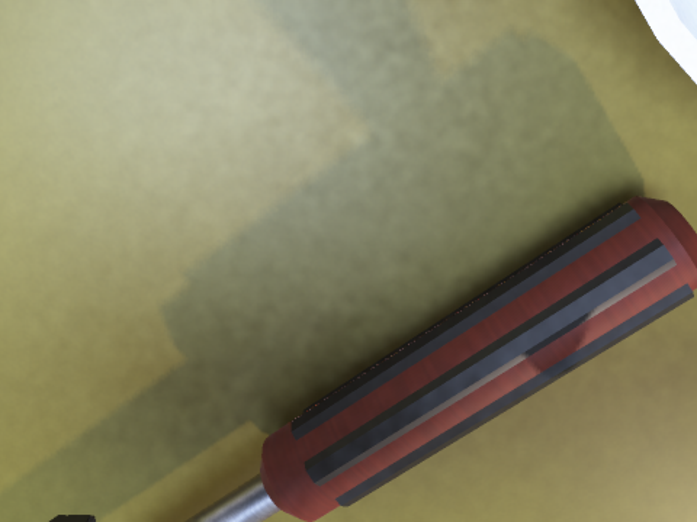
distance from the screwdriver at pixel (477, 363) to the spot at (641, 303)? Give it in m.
Approximately 0.025 metres
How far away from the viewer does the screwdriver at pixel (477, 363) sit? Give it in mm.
Approximately 103 millimetres
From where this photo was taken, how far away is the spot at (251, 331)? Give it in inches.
Approximately 4.7 inches
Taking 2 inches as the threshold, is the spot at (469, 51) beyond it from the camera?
Yep
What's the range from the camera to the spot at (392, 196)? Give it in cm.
Approximately 11.0 centimetres
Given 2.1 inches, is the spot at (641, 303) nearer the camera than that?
Nope
